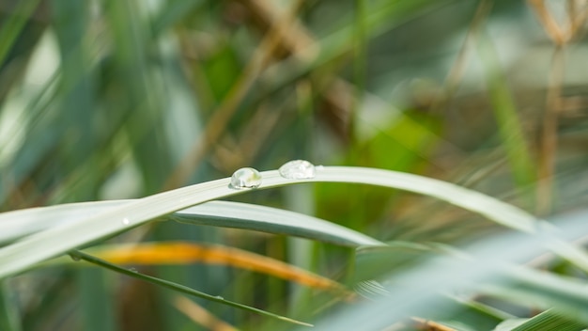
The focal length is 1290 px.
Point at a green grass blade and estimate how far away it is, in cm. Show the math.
Position in the image: (177, 287)
Endpoints: (69, 253), (310, 324)
Size in the image = √((310 - 69)² + (324 - 253)²) = 251 px
Actual size ≈ 2.8 cm
Depth = focal length × actual size / size in the image = 1290 × 2.8 / 251 = 14.4 cm
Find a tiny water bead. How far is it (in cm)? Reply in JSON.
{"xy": [298, 169], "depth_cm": 16.1}
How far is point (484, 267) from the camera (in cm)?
14.0
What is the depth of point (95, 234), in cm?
13.3
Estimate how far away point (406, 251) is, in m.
0.166
